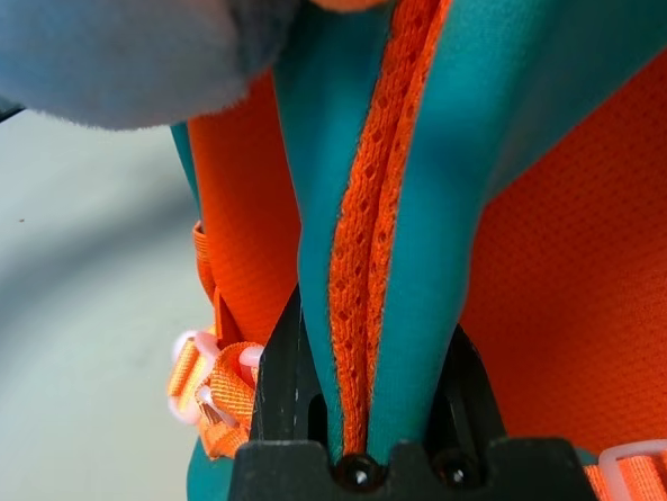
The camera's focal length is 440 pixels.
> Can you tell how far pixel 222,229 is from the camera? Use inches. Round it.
5 in
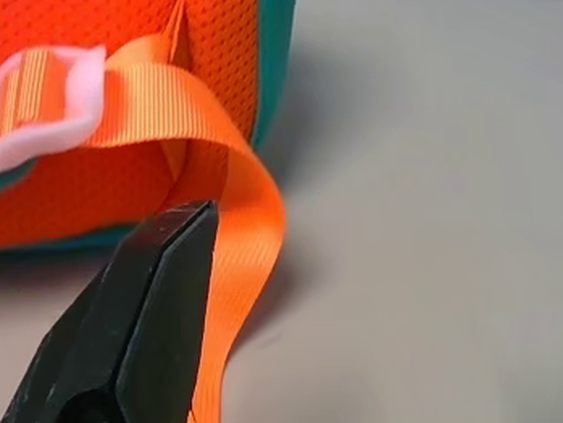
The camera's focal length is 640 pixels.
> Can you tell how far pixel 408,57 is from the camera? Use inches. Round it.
15 in
